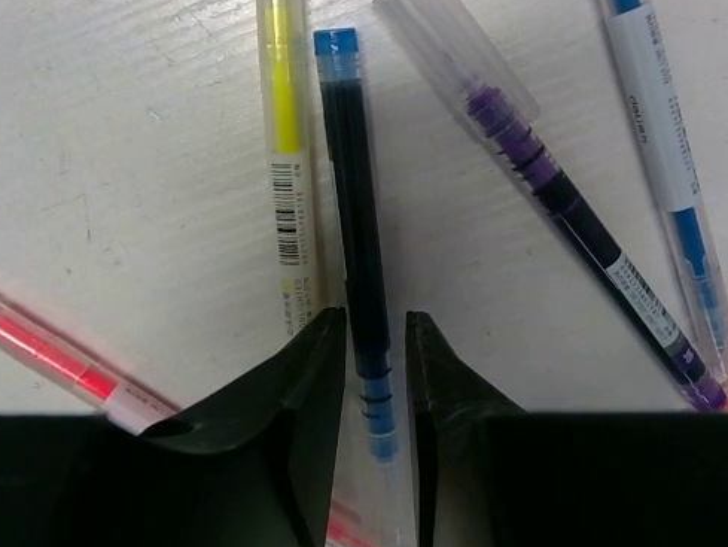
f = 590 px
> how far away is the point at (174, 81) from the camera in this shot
Roughly 13.3 cm.
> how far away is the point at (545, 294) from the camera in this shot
Roughly 15.2 cm.
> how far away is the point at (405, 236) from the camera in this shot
Roughly 14.6 cm.
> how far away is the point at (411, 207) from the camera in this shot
Roughly 14.4 cm.
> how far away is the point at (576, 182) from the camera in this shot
Roughly 14.1 cm.
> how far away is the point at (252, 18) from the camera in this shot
Roughly 12.8 cm.
